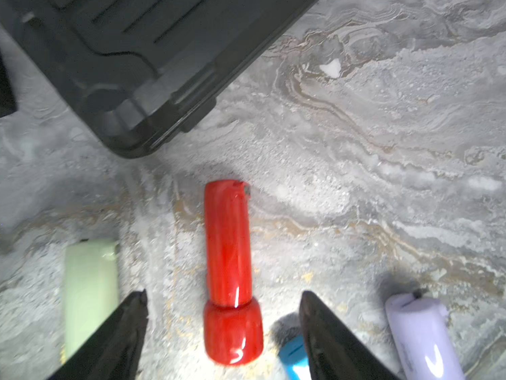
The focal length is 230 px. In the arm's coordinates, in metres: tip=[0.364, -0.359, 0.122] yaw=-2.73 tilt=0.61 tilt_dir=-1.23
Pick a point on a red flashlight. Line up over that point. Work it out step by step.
Red flashlight: pixel (228, 259)
Where the gripper would land: (217, 264)
Gap right in the picture ≈ 0.007 m
Gap up in the picture ≈ 0.003 m
Picture right, in the arm's axes = (cos(yaw), sin(yaw)) = (cos(-2.73), sin(-2.73)) = (-0.916, -0.400)
Picture up, in the arm's axes = (-sin(yaw), cos(yaw)) = (0.400, -0.916)
Move = gap right · picture right + gap up · picture up = 0.007 · (-0.916, -0.400) + 0.003 · (0.400, -0.916) = (-0.005, -0.006) m
Goal = tip + move = (0.364, -0.359) + (-0.005, -0.006) = (0.359, -0.365) m
Distance to move = √((-0.005)² + (-0.006)²) = 0.008 m
Lined up to begin with (within 0.02 m)? 0.008 < 0.02, so yes
